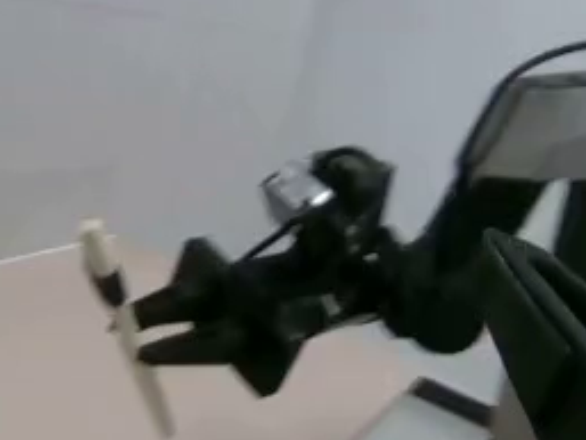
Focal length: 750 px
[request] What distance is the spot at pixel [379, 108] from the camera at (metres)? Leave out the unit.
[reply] 2.002
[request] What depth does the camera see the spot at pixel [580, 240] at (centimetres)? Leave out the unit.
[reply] 53.3
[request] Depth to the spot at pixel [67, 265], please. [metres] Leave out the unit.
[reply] 1.013
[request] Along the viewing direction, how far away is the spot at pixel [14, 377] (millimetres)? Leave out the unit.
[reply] 687
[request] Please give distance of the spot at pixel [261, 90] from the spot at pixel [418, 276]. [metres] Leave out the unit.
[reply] 1.061
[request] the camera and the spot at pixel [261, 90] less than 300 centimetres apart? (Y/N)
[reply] Y
